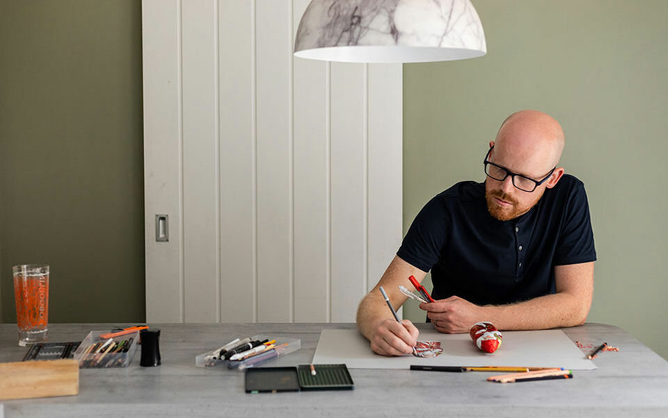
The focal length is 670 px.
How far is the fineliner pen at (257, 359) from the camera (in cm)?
155.9
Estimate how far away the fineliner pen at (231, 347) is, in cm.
158.5
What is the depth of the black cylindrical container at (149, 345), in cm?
153.5
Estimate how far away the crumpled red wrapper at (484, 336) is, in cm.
159.8
